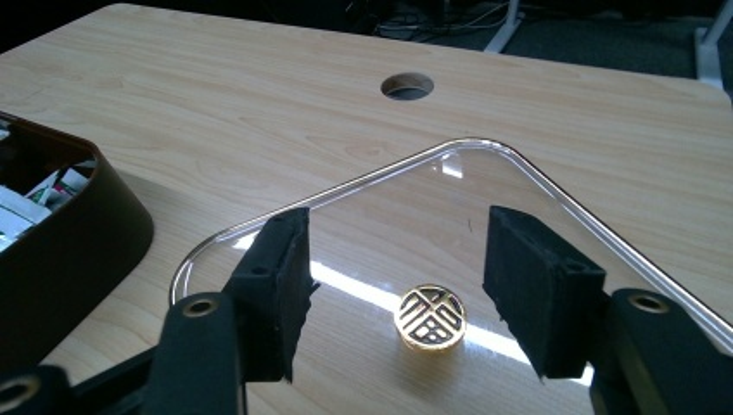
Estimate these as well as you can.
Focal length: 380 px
Find the distance between the point at 258,358 and the camera.
That's 7.2cm.
Given the point at 694,300 and the point at 657,52, return the one closer to the camera.
It's the point at 694,300.
Estimate depth: the point at 476,37.
I'd say 175.3cm.
Taking depth into account, what's the distance between the point at 657,52 and the point at 694,300?
Estimated: 184.2cm.
Where along the depth axis is the point at 465,66, counting from the camera?
Approximately 36.9cm.
